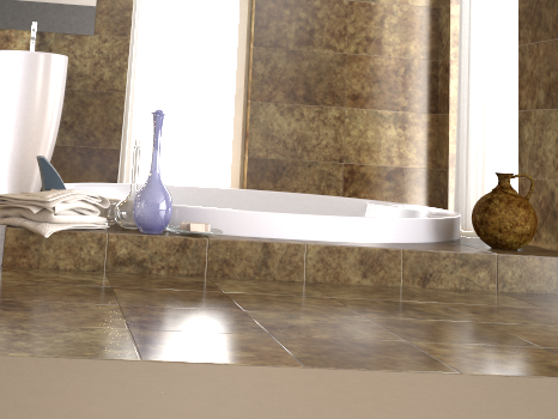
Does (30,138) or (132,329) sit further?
(30,138)

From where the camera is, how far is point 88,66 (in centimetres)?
658

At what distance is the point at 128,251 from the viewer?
3.52m

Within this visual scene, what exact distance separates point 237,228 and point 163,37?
315 cm

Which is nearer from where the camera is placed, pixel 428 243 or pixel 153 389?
pixel 153 389

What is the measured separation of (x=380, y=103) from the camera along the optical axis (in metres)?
7.01

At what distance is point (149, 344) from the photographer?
2373mm

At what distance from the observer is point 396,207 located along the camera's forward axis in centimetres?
500

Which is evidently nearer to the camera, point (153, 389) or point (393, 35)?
point (153, 389)

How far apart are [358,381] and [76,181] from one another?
4.67 metres

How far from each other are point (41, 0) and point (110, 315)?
4232 millimetres

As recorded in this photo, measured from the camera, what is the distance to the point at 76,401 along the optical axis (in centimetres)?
184

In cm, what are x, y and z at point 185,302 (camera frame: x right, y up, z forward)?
(-26, -25, 300)

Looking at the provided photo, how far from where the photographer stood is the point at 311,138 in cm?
693

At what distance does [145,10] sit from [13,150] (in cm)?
127

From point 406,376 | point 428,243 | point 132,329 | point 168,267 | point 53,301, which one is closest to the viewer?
point 406,376

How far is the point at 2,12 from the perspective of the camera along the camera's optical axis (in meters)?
6.43

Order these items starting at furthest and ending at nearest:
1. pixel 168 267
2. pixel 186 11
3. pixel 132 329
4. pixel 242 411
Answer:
pixel 186 11, pixel 168 267, pixel 132 329, pixel 242 411

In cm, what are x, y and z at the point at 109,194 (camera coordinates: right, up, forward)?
(-81, 7, 507)

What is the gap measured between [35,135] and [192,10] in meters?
1.33

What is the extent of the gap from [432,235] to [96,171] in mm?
3087

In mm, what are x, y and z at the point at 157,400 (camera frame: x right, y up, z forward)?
(-211, -315, 1902)

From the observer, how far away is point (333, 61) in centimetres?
692
